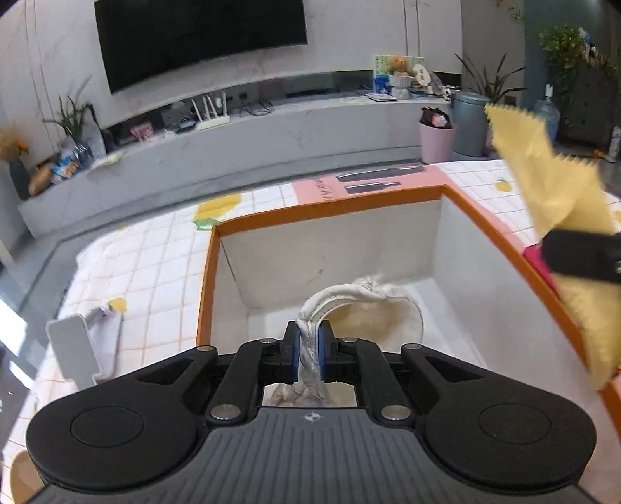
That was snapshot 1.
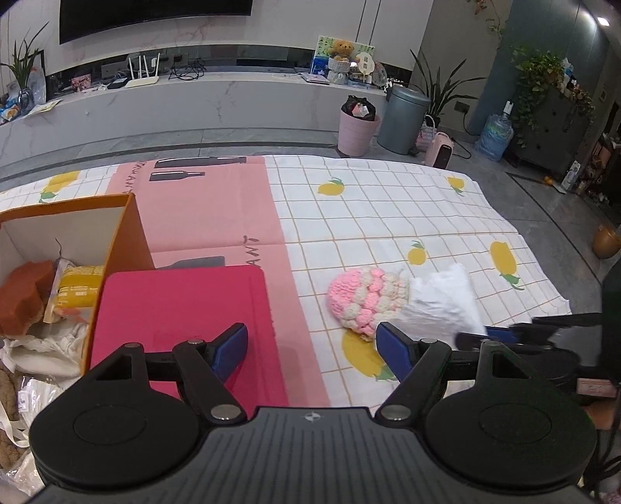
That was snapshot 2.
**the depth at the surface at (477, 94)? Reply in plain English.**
It's roughly 182.0 centimeters from the lens.

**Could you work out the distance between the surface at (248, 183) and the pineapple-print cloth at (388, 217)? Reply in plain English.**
It's about 23.4 centimeters.

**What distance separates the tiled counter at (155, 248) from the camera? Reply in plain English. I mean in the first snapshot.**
About 38.3 centimeters.

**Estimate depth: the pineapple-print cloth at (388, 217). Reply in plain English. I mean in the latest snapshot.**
Somewhere near 45.4 centimeters.

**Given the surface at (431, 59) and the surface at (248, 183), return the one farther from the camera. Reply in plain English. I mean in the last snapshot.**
The farther one is the surface at (431, 59).

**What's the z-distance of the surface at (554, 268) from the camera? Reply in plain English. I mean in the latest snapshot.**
Looks like 117.8 centimeters.

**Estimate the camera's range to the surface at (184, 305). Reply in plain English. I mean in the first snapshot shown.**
Around 29.4 centimeters.

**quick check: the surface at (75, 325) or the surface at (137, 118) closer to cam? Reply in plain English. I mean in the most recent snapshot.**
The surface at (75, 325) is closer to the camera.

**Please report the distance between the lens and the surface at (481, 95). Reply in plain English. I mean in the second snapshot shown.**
Somewhere near 182.7 centimeters.

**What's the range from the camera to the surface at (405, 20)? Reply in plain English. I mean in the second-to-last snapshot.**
It's roughly 132.4 centimeters from the lens.

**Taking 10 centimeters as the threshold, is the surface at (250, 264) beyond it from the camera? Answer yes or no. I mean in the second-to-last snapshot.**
yes

